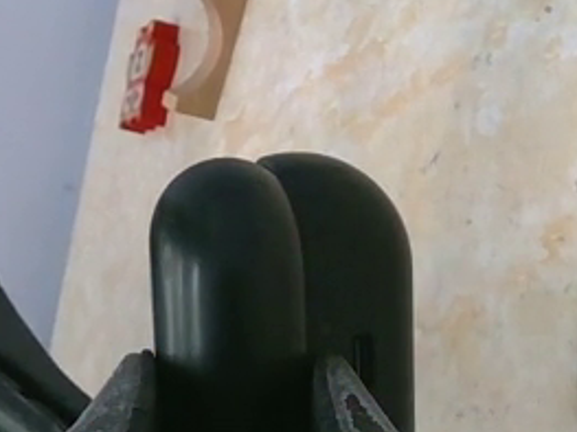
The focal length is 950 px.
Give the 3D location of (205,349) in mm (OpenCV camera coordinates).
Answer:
(-12, 19, 133)

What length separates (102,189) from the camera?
2.427ft

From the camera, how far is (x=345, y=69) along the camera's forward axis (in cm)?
40.5

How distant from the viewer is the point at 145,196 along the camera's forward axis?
0.632 meters

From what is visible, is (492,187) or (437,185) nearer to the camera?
(492,187)

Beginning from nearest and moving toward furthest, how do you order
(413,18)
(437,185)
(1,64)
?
(437,185) < (413,18) < (1,64)

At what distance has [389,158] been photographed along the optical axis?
0.358 meters

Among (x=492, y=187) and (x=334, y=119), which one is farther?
(x=334, y=119)

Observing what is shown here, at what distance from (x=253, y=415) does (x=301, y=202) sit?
0.034 meters

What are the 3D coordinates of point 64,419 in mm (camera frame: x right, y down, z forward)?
(-43, 40, 182)

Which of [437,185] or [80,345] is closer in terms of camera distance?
[437,185]

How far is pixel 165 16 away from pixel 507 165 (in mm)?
426

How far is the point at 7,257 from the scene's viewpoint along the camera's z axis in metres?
0.829

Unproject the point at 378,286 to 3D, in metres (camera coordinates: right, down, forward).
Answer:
(0.014, 0.011, 0.147)

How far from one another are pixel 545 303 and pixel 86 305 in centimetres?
50.0

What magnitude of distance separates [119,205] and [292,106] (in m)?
0.268

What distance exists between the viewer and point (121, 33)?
2.554 feet

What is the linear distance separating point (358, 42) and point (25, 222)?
51.6 cm

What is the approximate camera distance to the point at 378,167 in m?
0.366

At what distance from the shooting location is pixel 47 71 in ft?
2.739

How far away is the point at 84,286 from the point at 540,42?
0.511 m

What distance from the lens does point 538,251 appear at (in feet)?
0.899

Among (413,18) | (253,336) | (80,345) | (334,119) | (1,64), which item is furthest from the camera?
(1,64)
